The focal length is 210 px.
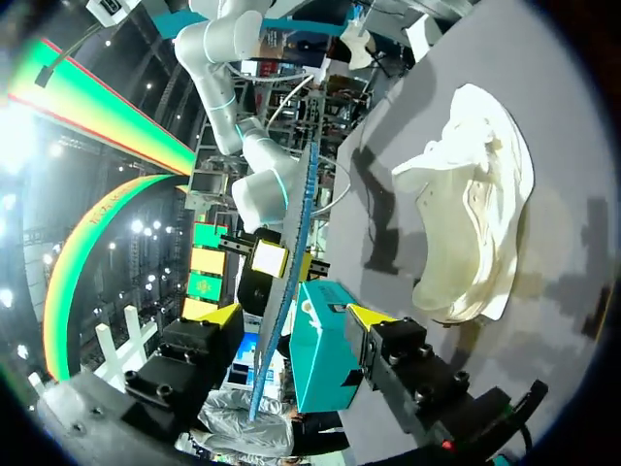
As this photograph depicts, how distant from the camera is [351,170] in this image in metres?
0.756

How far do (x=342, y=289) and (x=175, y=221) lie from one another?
7096 mm

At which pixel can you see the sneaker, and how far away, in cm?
(471,204), 12.5 cm

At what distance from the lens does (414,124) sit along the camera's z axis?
13.80 inches

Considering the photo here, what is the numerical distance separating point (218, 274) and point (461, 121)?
7561 mm

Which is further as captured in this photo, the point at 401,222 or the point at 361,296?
the point at 361,296

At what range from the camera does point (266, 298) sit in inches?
9.56

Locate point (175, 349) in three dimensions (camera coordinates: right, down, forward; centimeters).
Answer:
(-5.0, 4.5, 5.8)

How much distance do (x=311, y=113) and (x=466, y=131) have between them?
2.646 metres

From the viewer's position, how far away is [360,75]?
7.750ft

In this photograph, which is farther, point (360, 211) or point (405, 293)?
point (360, 211)

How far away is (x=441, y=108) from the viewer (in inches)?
10.17

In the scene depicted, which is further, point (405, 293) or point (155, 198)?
point (155, 198)

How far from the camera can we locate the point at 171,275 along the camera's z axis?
616.0 cm

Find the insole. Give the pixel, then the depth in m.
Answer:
(451, 228), 0.183 m

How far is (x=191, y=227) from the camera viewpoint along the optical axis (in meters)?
6.946

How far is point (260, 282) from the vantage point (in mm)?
244

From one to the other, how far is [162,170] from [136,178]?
84.3 centimetres

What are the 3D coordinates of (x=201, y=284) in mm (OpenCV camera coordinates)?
(-3765, 1933, 6730)
